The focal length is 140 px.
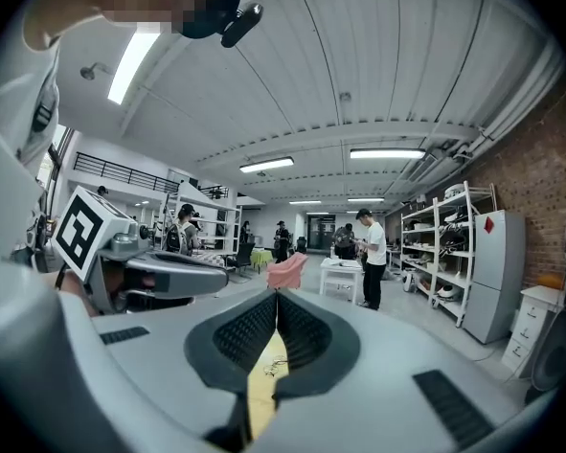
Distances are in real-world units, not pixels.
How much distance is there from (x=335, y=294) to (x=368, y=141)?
310.0 cm

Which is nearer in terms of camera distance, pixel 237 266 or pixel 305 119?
pixel 305 119

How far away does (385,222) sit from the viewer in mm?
5473

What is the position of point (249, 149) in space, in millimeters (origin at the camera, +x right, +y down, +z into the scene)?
(-643, -1472, 2511)

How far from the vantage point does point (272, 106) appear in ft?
5.240

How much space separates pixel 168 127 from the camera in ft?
5.873

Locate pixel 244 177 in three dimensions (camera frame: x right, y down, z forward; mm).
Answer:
(-1186, -1508, 4215)

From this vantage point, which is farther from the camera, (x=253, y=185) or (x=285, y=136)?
(x=253, y=185)

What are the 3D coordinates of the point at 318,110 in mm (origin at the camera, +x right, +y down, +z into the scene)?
(501, -1593, 1618)

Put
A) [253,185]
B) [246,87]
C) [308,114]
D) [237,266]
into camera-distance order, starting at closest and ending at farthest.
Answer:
[246,87] < [308,114] < [237,266] < [253,185]

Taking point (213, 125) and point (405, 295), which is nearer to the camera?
point (213, 125)

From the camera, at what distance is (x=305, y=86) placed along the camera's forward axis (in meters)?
1.248

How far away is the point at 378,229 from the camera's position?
6.296 feet

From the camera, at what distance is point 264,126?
2.029 m

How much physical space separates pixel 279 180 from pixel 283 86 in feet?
10.274

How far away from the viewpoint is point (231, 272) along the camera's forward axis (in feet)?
12.933

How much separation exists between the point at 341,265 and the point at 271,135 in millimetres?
2490

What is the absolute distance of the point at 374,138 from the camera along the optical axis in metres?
1.996

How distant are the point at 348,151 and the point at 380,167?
1134mm

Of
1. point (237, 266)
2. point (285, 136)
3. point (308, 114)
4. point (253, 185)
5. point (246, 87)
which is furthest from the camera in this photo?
point (253, 185)

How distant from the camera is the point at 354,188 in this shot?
4594 mm

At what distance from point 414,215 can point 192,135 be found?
18.081ft

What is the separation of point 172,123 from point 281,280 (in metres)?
3.280
